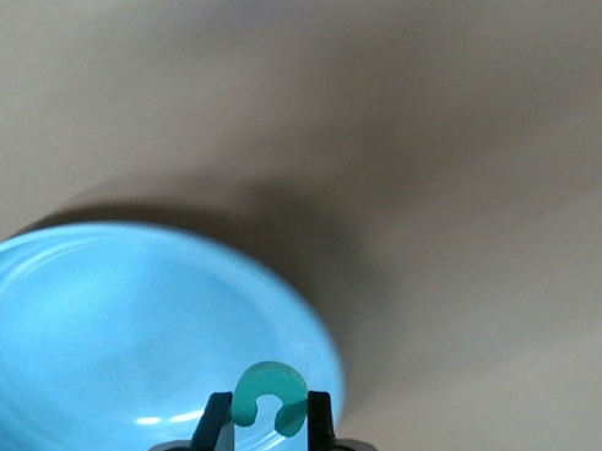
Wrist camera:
<question>What's the distance between point (262, 186) and the tape seen at (492, 264)? No need to be exact.</question>
<answer>The camera can't see the tape from here.</answer>
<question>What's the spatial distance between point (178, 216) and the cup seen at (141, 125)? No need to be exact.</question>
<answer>No cup in view, so I can't say.</answer>
